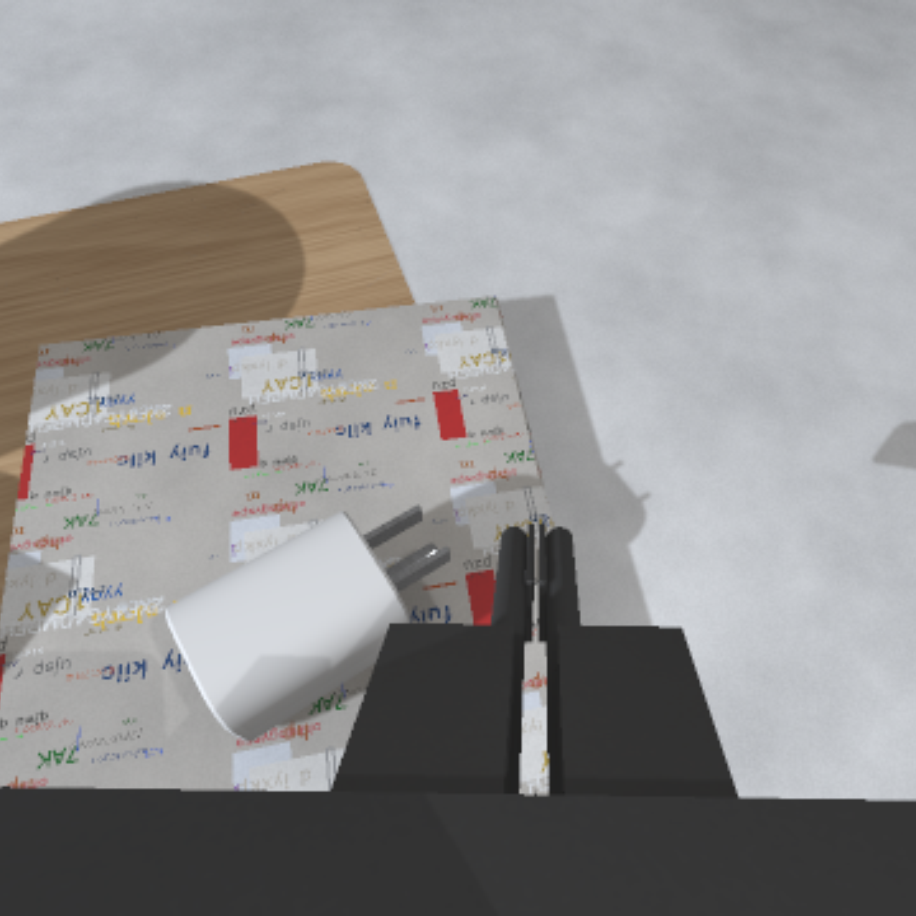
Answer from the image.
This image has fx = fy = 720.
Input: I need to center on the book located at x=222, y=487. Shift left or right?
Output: My answer: left.
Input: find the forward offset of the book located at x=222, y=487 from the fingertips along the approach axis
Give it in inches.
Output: About 2.6 in, forward only.
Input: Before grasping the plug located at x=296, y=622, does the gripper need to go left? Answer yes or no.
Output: yes
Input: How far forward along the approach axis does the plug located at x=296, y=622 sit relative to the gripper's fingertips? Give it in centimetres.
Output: Around 1.4 cm to go.
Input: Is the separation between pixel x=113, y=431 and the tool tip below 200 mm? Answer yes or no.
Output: yes
